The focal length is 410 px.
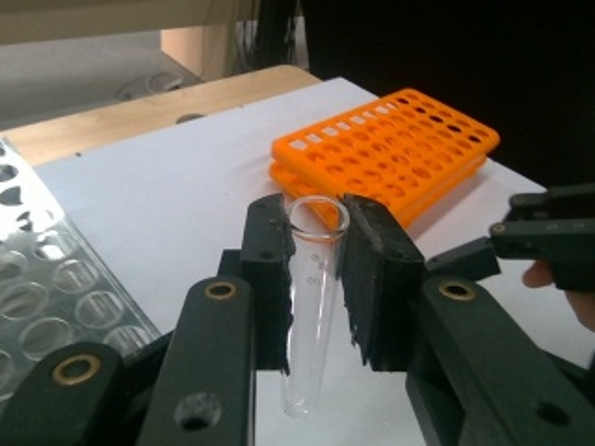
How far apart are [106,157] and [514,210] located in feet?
1.086

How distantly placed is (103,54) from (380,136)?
2091 mm

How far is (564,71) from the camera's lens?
89.2 cm

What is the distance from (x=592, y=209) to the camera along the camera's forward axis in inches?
8.15

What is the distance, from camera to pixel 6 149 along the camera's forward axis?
238mm

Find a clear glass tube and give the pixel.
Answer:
[311,298]

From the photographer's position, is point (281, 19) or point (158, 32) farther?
point (158, 32)

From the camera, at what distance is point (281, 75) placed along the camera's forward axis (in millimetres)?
619

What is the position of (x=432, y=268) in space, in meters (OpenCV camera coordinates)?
(0.072, 0.025, 0.222)

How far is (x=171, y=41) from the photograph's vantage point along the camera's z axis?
2.067 m

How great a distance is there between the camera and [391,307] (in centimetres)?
8.2

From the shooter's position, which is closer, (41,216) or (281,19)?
(41,216)

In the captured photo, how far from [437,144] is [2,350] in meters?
0.389

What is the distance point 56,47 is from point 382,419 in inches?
93.96

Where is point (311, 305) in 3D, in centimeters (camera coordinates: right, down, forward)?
(0.4, 2.2, 11.0)

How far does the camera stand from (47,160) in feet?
1.232

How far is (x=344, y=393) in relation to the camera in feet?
0.821

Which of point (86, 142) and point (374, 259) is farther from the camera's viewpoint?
point (86, 142)
